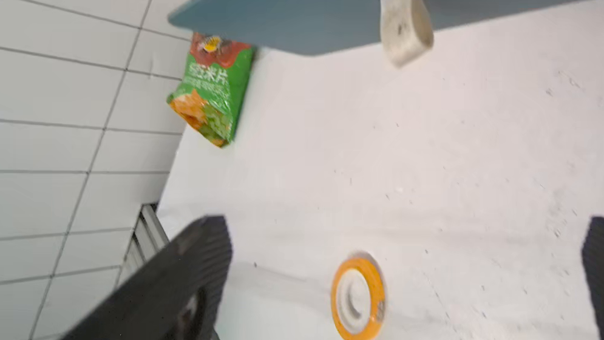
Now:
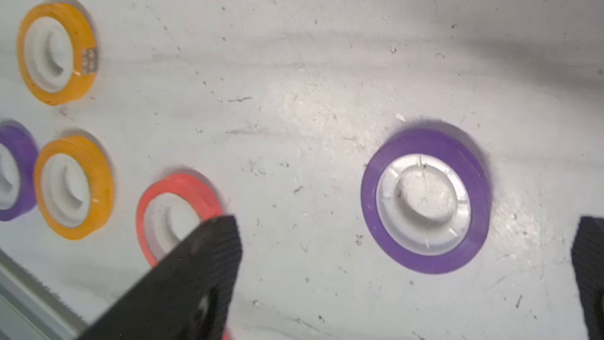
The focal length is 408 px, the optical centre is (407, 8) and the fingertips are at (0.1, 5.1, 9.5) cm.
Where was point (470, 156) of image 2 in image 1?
out of view
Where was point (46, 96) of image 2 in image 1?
[347, 336]
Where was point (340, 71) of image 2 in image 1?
out of view
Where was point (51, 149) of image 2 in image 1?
out of view
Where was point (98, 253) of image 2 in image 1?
out of view
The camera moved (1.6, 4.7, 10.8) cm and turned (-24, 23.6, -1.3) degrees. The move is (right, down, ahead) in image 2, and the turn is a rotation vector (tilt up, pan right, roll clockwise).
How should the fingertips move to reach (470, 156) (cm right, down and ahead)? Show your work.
Same point in image 1: out of view, so can't triangulate
Depth ≈ 16.8 cm
Right of the camera ≈ 2.6 cm
Down from the camera ≈ 5.7 cm
From the fingertips = (right, down, depth) - fingertips = (2.6, 5.7, 16.8) - (0.1, 5.1, 9.5) = (2.5, 0.6, 7.3) cm
Between the fingers? no
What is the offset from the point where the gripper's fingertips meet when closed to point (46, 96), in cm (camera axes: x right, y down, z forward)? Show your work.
Same point in image 1: (347, 336)
Lens distortion: small
Corrected for the turn = (347, 336) rotated by (24, -23.6, 1.3) degrees = (181, 137)
Shift in x = 181 - 46 = 135 px
Pixels from centre = 181 - 407 = -226 px
Depth = (focal length * move right - pixels from centre * move ahead) / shift = (408 * 1.6 - (-226) * 10.8) / 135 = (652.8 - (-2440.8)) / 135 = 3093.6 / 135 = 22.9 cm
Right of the camera ≈ -20.3 cm
Down from the camera ≈ 4.7 cm
From the fingertips = (right, down, depth) - fingertips = (-20.3, 4.7, 22.9) - (0.1, 5.1, 9.5) = (-20.4, -0.4, 13.4) cm
Between the fingers? no
